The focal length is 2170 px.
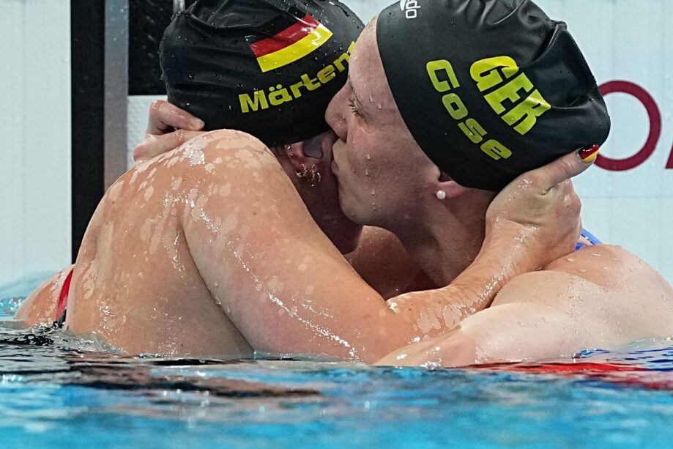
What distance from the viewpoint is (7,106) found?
10.4 metres

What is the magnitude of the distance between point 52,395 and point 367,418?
0.68 m

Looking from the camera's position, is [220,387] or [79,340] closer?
[220,387]

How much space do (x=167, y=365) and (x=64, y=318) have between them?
1512 mm

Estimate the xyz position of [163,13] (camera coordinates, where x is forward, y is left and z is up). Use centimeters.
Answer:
(1052, 84, 102)

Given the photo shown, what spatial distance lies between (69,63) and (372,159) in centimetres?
524

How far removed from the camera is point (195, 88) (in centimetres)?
577

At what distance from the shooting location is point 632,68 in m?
10.1

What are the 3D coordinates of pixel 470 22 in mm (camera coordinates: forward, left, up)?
(5227, -322, 486)

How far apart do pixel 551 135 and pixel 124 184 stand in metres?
1.06

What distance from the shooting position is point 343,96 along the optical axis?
5.57 meters

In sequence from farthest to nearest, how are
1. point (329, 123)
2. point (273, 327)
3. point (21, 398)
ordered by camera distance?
point (329, 123) > point (273, 327) > point (21, 398)

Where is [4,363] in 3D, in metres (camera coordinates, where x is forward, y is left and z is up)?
(4.69, 0.72, -0.30)

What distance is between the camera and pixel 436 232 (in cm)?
567

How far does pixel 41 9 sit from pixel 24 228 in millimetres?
1055

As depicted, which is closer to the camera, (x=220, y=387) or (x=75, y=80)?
(x=220, y=387)

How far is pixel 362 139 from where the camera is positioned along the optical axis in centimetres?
539

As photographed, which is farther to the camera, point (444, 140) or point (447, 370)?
point (444, 140)

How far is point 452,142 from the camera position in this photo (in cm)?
534

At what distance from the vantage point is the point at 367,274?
6.44 meters

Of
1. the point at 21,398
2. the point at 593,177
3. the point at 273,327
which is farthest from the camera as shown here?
the point at 593,177

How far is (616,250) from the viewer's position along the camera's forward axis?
5.59 meters

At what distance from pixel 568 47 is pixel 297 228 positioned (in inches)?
36.8
